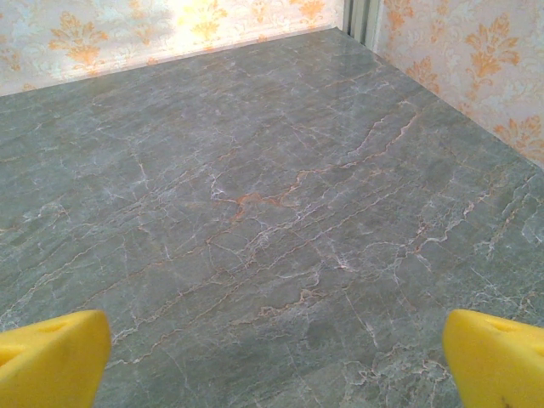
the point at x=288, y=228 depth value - 21.1 cm
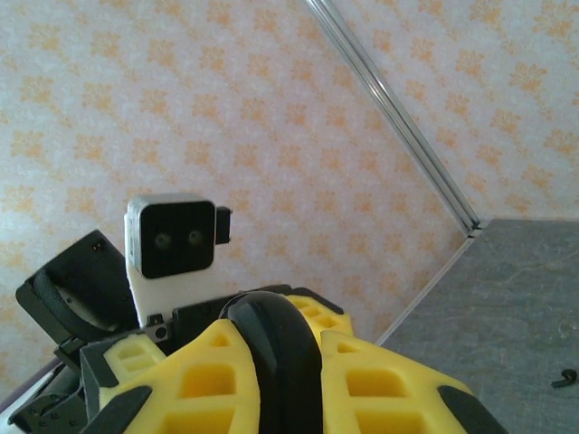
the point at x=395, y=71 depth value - 74.3 cm
